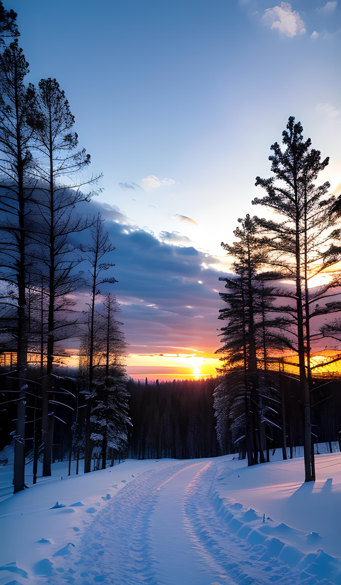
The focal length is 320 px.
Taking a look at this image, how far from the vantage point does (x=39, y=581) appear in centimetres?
499

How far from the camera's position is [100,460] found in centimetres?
5016

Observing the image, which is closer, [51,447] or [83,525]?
[83,525]

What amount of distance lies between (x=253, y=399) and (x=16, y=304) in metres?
20.2

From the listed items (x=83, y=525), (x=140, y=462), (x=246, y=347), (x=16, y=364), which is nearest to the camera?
(x=83, y=525)

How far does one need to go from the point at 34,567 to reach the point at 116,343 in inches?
1082

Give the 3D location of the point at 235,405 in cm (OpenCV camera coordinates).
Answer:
(586, 1008, 2855)

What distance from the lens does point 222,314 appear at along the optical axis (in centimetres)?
2772

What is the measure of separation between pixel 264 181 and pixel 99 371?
2343 cm

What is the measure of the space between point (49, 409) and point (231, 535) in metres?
16.1

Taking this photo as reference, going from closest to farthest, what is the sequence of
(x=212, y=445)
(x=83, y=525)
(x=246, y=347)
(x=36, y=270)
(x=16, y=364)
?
1. (x=83, y=525)
2. (x=16, y=364)
3. (x=36, y=270)
4. (x=246, y=347)
5. (x=212, y=445)

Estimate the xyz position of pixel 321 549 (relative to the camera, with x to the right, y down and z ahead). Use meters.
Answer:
(2.87, 4.89, 6.05)

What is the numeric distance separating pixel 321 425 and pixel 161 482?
56.3 meters

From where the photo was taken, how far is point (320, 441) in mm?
64312

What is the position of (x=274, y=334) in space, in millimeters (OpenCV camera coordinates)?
(5099, 2076, 15617)

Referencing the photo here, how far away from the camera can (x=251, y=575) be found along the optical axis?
18.0 feet

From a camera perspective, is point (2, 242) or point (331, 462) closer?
point (2, 242)

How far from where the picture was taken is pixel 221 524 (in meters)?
8.96

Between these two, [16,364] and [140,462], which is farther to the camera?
[140,462]

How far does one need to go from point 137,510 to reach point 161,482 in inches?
344

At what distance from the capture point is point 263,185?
16500 mm

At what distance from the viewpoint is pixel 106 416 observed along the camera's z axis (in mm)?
29594

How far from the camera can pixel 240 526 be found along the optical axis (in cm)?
839
